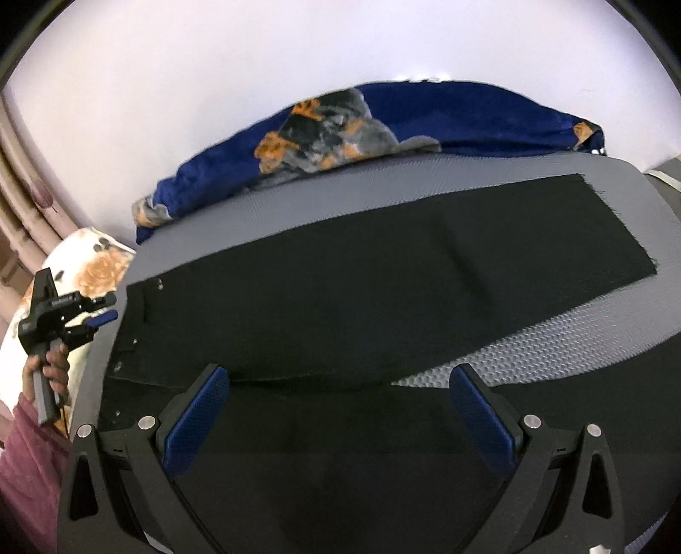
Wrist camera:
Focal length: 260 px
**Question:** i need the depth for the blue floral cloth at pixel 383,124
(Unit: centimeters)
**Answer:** Approximately 31.5 cm

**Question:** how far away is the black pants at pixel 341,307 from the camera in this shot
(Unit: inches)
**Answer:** Approximately 9.3 in

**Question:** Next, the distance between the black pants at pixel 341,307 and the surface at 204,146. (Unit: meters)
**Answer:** Approximately 0.480 m

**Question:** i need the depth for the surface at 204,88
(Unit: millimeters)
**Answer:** Approximately 343 mm

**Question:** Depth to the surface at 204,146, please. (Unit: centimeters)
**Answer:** Approximately 44.7 cm

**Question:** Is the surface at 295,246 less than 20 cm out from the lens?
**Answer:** Nope

